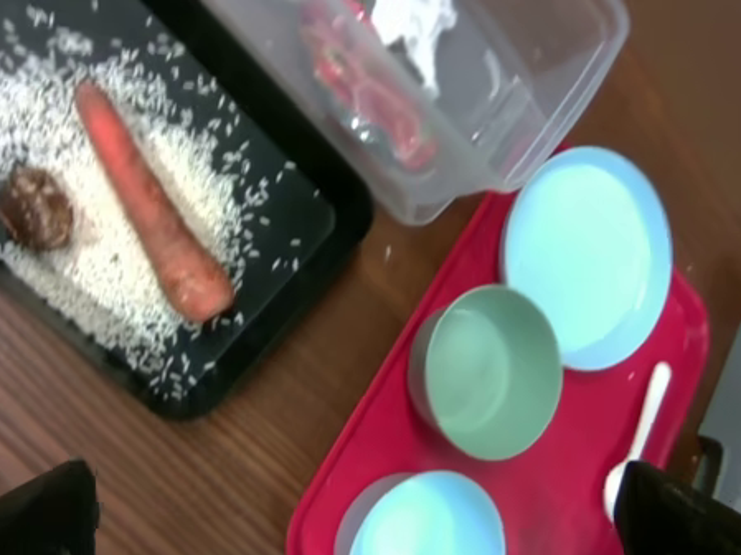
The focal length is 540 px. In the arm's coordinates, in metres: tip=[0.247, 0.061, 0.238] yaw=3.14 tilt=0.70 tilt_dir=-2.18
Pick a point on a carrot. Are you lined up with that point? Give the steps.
Carrot: at (192, 278)
Going straight down, the gripper lands at: (175, 391)
Offset right in the picture ≈ 0.001 m
Offset up in the picture ≈ 0.064 m
Picture right, in the arm's axes = (cos(yaw), sin(yaw)) = (cos(3.14), sin(3.14)) = (-1.000, 0.002)
Picture up, in the arm's axes = (-sin(yaw), cos(yaw)) = (-0.002, -1.000)
Move = offset right * picture right + offset up * picture up = 0.001 * (-1.000, 0.002) + 0.064 * (-0.002, -1.000) = (-0.001, -0.064) m
Target = tip + move = (0.247, 0.061) + (-0.001, -0.064) = (0.246, -0.003) m
Distance to move = sqrt((-0.001)^2 + (-0.064)^2) = 0.064 m
Lined up (within 0.02 m)? 0.064 >= 0.02, so no
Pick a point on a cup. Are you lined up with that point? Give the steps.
Cup: at (486, 360)
Going straight down, the gripper lands at: (175, 391)
Offset right in the picture ≈ 0.226 m
Offset up in the picture ≈ 0.019 m
Picture right, in the arm's axes = (cos(yaw), sin(yaw)) = (cos(3.14), sin(3.14)) = (-1.000, 0.002)
Picture up, in the arm's axes = (-sin(yaw), cos(yaw)) = (-0.002, -1.000)
Move = offset right * picture right + offset up * picture up = 0.226 * (-1.000, 0.002) + 0.019 * (-0.002, -1.000) = (-0.226, -0.019) m
Target = tip + move = (0.247, 0.061) + (-0.226, -0.019) = (0.021, 0.042) m
Distance to move = sqrt((-0.226)^2 + (-0.019)^2) = 0.227 m
Lined up (within 0.02 m)? 0.227 >= 0.02, so no
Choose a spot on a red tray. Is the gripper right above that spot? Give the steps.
Red tray: at (545, 484)
Going straight down, the gripper lands at: (175, 391)
Offset right in the picture ≈ 0.294 m
Offset up in the picture ≈ -0.082 m
Picture right, in the arm's axes = (cos(yaw), sin(yaw)) = (cos(3.14), sin(3.14)) = (-1.000, 0.002)
Picture up, in the arm's axes = (-sin(yaw), cos(yaw)) = (-0.002, -1.000)
Move = offset right * picture right + offset up * picture up = 0.294 * (-1.000, 0.002) + (-0.082) * (-0.002, -1.000) = (-0.294, 0.083) m
Target = tip + move = (0.247, 0.061) + (-0.294, 0.083) = (-0.047, 0.144) m
Distance to move = sqrt((-0.294)^2 + 0.083^2) = 0.305 m
Lined up (within 0.02 m)? 0.305 >= 0.02, so no
